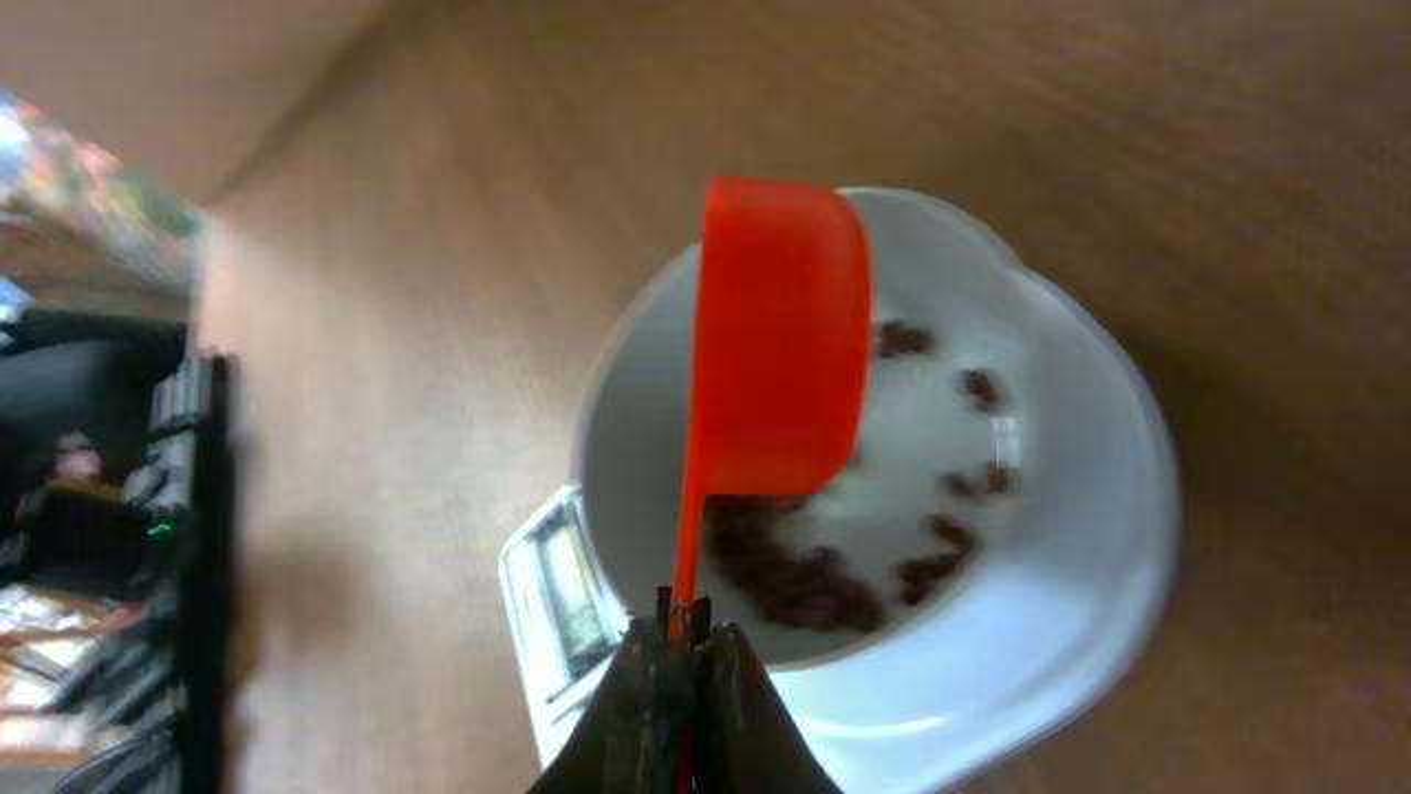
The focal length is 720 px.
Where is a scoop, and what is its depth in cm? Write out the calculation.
Location: (785, 272)
Endpoints: (691, 395), (860, 409)
Apparent size = √((860 - 691)² + (409 - 395)²) = 170 px
True size ≈ 2.6 cm
Distance from the camera = focal length × true size / apparent size = 720 × 2.6 / 170 = 11.0 cm
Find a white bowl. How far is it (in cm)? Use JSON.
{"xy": [949, 274], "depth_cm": 17.9}
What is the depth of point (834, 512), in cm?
19.4
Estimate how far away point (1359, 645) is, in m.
0.16
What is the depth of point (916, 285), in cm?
19.2
